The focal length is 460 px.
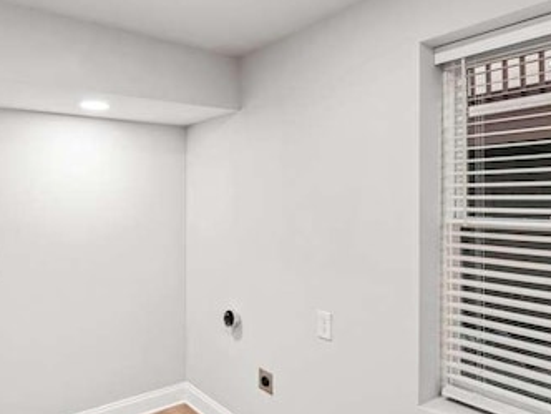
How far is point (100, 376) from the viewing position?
2843mm

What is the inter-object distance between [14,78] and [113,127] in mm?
935

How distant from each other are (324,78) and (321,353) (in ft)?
4.33

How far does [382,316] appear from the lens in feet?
6.58

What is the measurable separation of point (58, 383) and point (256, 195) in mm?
1634

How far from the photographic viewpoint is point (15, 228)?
8.11 feet

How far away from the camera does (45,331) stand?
8.55 ft

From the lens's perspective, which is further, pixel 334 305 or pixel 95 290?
pixel 95 290

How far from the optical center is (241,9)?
2104 mm

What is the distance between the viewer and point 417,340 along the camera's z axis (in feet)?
6.18

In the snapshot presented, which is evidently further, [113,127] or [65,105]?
[113,127]

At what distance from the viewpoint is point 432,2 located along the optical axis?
1.82 meters

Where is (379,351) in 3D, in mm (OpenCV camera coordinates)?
(426, 610, 2017)

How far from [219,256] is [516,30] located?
1.96 m

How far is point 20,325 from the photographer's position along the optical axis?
2.51 m

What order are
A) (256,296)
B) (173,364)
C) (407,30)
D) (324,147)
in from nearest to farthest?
(407,30) → (324,147) → (256,296) → (173,364)

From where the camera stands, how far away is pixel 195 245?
3143 millimetres

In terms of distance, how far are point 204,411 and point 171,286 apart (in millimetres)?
844

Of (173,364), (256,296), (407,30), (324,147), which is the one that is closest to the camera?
(407,30)

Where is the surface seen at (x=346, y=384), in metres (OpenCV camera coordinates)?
(0.31, 0.81, 2.16)

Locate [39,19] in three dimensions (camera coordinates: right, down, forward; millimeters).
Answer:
(-1086, -857, 1996)

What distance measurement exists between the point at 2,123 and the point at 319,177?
1.75 metres
